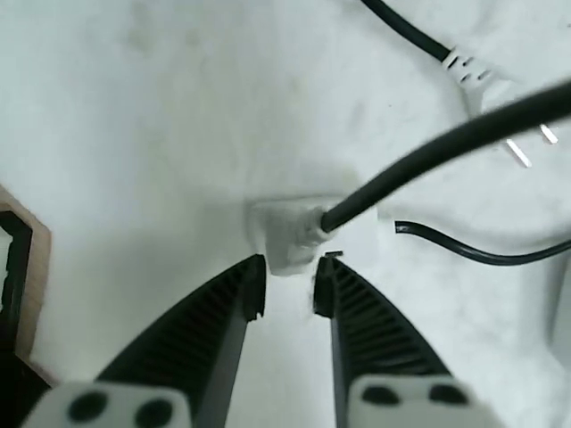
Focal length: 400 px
* **the spot at column 169, row 284 depth value:** 17.3cm
* **the spot at column 326, row 344 depth value:** 17.6cm
* **distance from camera to the spot at column 490, row 30:** 15.5cm
* **Euclidean distance the spot at column 161, row 228 to the spot at column 384, row 261:** 9.5cm
* **the spot at column 169, row 284–the spot at column 124, row 296 distance:** 2.0cm
* **the spot at column 161, row 228 camera depth:** 17.0cm
* **the spot at column 200, row 43 distance from lens:** 15.8cm
* **camera-to-spot at column 124, row 296 distance:** 17.4cm
